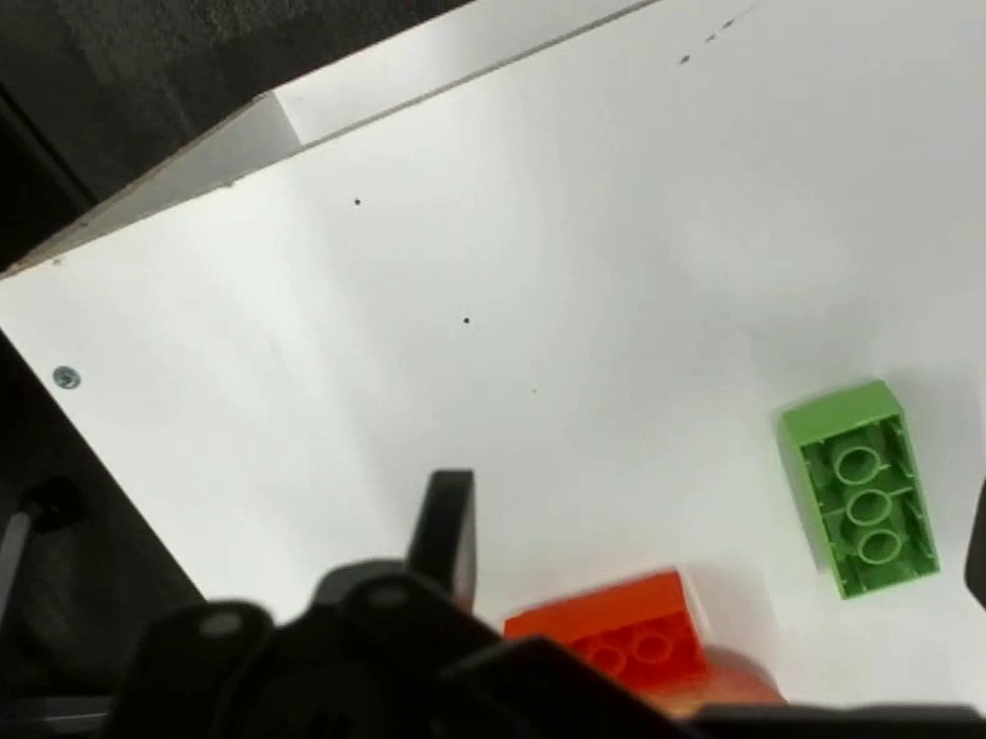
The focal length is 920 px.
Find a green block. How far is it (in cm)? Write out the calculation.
Position in the image: (841, 433)
Opposite edges: (800, 509), (914, 474)
Size in the image = √((914 - 800)² + (509 - 474)²) = 119 px
True size ≈ 3.5 cm
Depth = focal length × true size / size in the image = 920 × 3.5 / 119 = 27.1 cm
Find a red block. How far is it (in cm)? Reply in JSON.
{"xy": [625, 627], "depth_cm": 30.3}
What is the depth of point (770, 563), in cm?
31.8
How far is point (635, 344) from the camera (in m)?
0.275
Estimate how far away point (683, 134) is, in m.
0.243
